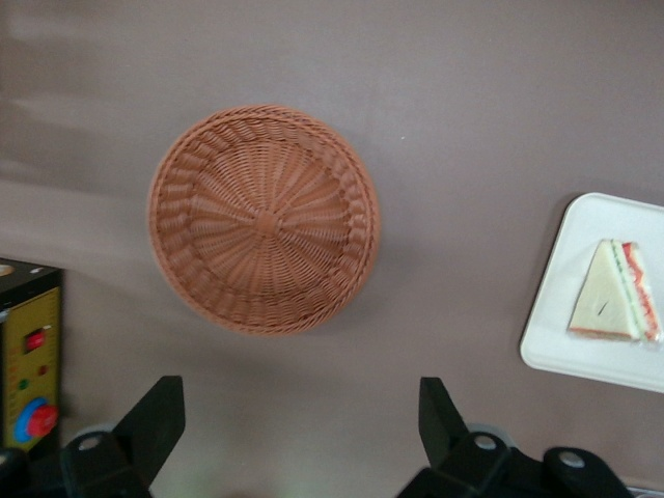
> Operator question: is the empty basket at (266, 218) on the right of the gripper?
nope
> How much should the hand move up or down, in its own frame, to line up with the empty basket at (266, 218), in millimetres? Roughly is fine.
up 37 mm
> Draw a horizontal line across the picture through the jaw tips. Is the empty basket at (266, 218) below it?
nope
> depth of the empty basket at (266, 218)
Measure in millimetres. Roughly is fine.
545 mm
